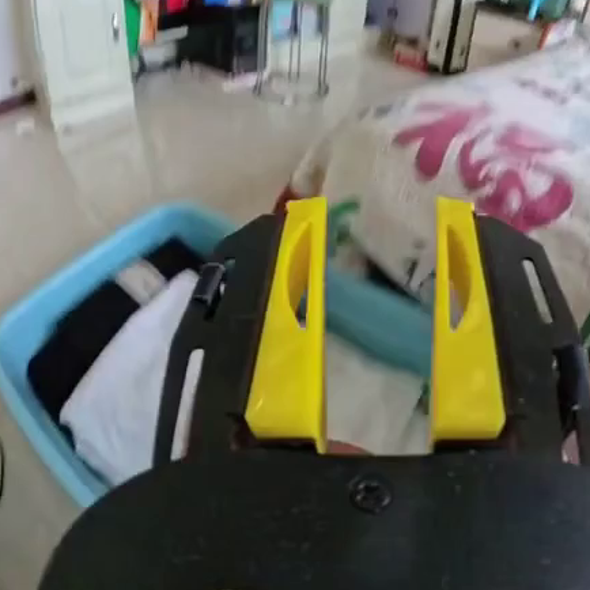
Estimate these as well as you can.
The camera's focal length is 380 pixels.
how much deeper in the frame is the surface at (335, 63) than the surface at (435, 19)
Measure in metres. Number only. 0.51
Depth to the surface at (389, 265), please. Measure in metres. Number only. 0.44
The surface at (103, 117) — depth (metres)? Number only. 1.69
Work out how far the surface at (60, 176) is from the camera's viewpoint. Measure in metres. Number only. 1.42
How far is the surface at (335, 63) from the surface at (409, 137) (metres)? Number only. 2.52
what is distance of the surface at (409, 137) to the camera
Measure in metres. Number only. 0.43
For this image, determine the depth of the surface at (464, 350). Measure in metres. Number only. 0.07
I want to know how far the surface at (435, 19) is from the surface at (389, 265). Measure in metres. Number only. 2.44
